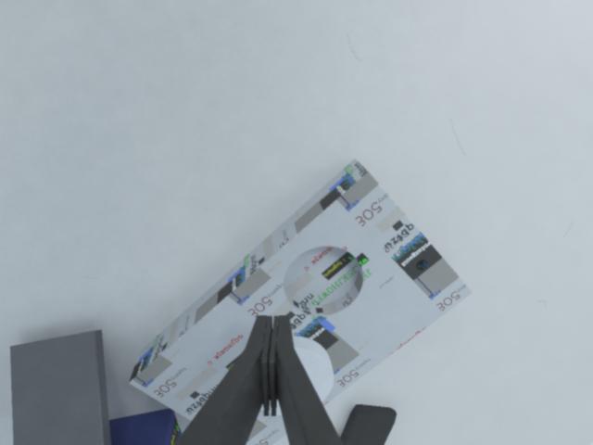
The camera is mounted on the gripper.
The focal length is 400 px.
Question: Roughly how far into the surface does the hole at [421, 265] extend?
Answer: 0.2 inches

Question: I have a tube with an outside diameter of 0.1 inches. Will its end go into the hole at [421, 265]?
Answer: Yes

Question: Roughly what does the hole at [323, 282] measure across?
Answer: 1.5 inches

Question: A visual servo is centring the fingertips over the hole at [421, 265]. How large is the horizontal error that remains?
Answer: 2.9 inches

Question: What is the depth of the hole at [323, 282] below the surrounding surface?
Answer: 0.4 inches

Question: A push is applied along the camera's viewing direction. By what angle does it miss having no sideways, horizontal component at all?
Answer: 24°

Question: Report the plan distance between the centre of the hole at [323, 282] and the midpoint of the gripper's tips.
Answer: 1.0 inches

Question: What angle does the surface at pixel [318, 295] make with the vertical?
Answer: 90°

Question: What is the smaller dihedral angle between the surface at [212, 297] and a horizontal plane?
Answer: 90°

